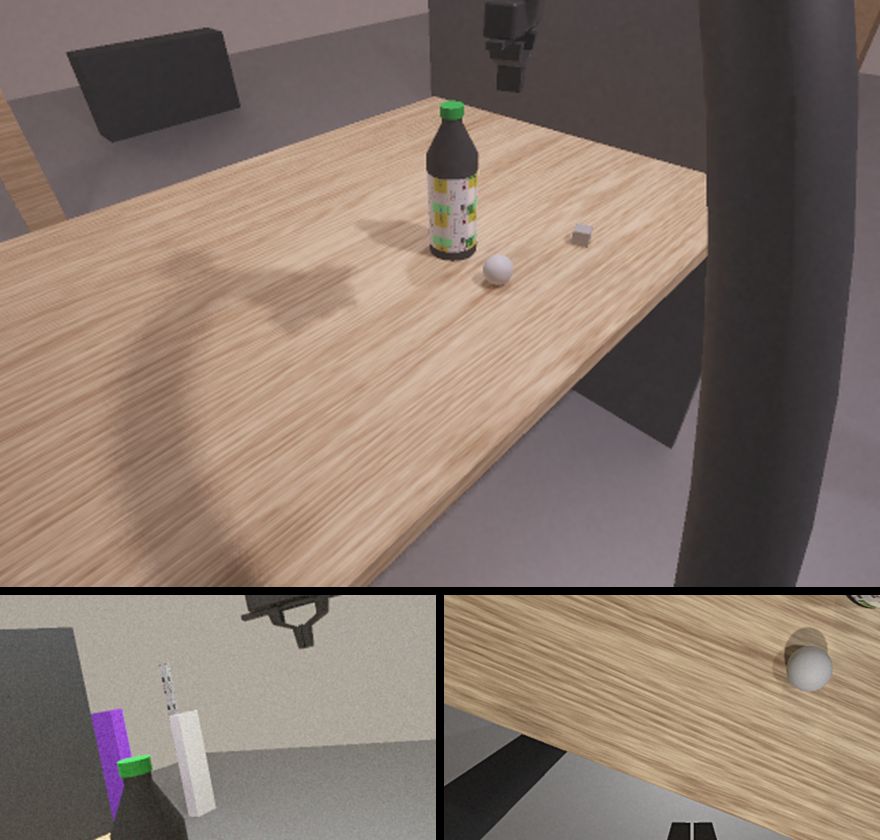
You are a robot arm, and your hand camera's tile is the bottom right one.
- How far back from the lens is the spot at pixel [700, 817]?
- 120.3 cm or so.
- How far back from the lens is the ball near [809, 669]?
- 36.1 cm or so.
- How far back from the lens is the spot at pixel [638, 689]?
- 42.0 cm or so.
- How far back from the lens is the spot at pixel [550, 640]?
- 41.8 cm or so.
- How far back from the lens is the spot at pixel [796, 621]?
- 39.1 cm or so.
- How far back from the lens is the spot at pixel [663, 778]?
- 43.9 cm or so.
